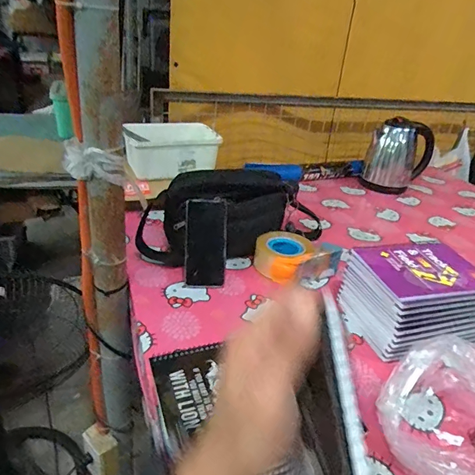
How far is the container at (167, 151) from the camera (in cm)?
105.6
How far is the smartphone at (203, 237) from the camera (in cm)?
77.0
